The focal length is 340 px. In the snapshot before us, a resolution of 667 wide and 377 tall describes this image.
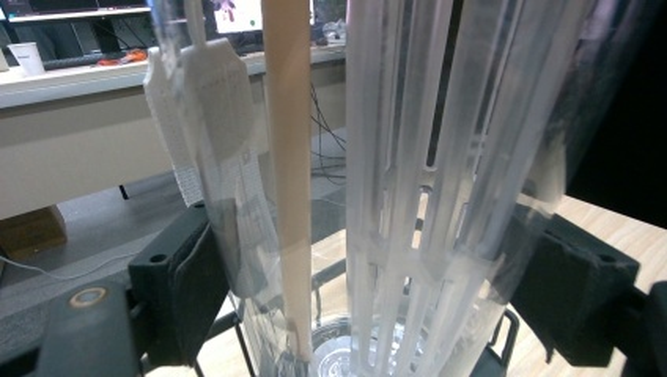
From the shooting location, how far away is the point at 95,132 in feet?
4.04

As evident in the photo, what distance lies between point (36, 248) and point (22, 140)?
0.64 metres

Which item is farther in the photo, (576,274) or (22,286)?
(22,286)

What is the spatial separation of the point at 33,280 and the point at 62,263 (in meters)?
0.11

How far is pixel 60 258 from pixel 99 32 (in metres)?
1.00

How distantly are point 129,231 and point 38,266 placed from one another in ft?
1.15

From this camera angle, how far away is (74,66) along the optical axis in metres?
1.27

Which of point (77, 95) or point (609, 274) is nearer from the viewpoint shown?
point (609, 274)

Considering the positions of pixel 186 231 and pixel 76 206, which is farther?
pixel 76 206

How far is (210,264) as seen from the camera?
0.267 feet

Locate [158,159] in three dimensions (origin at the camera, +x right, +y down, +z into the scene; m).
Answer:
(-0.720, -0.121, 1.395)

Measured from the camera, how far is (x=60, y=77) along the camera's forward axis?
1.10m

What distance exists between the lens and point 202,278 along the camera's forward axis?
7.7 centimetres

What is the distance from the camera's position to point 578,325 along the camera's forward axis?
0.07 m

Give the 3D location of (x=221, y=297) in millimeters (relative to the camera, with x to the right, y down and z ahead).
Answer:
(-29, 28, 88)

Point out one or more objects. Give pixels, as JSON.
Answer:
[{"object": "clear plastic container", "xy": [409, 157]}, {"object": "white label", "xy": [206, 101]}]

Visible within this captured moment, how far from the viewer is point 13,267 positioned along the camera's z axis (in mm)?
1412

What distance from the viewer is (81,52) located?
4.842ft
